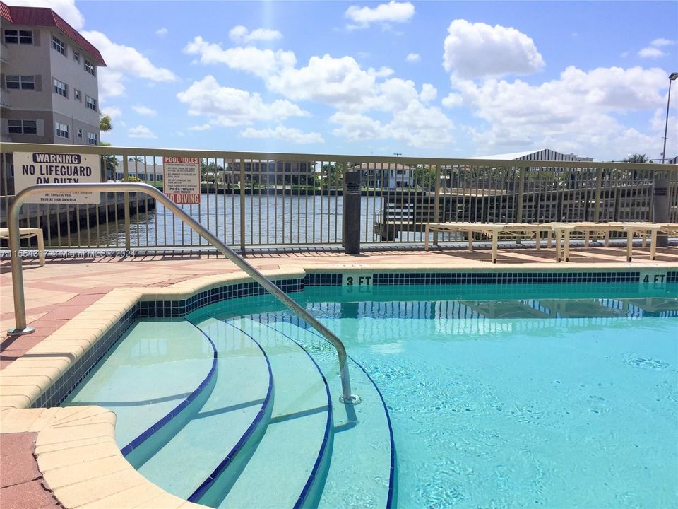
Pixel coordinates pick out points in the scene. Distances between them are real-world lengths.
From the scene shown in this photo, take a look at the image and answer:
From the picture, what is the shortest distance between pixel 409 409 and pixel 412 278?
3.90 meters

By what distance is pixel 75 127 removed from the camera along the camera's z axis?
39938 mm

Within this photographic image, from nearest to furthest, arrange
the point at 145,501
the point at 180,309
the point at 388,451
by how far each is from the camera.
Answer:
the point at 145,501 → the point at 388,451 → the point at 180,309

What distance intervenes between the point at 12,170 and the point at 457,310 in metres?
7.71

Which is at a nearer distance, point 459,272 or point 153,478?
point 153,478

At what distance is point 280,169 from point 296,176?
384mm

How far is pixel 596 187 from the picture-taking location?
35.2 feet

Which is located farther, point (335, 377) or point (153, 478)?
point (335, 377)

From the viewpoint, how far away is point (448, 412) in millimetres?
3285

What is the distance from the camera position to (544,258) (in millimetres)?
8602

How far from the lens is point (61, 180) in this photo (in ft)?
25.3

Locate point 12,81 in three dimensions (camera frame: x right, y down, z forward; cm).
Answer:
(-2332, -1233, 3428)

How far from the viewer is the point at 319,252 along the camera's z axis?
897 cm

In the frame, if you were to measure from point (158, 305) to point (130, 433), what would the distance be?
2658 millimetres

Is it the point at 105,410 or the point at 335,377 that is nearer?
the point at 105,410

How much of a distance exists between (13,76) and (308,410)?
4116cm

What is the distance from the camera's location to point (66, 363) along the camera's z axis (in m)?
2.75

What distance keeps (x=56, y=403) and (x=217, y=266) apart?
445 cm

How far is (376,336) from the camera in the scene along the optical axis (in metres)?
4.98

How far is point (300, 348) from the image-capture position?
4.15 m

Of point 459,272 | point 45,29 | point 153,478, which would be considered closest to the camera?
point 153,478

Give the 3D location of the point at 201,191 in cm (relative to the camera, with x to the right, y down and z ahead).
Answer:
(-244, -111, 852)

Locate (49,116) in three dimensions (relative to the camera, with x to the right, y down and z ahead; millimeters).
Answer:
(-21073, -9985, 34906)
